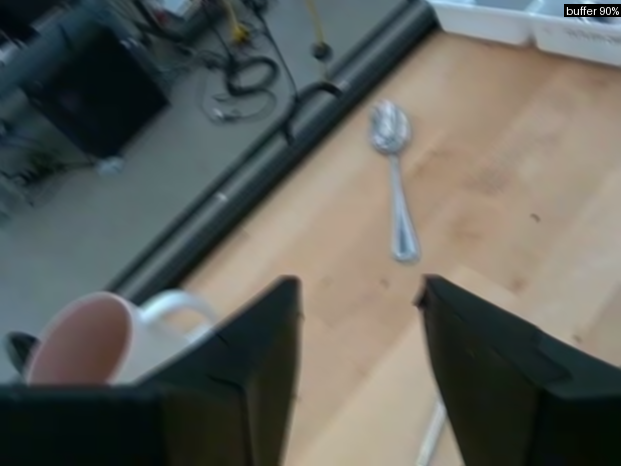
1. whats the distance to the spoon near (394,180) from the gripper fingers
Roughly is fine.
12 inches
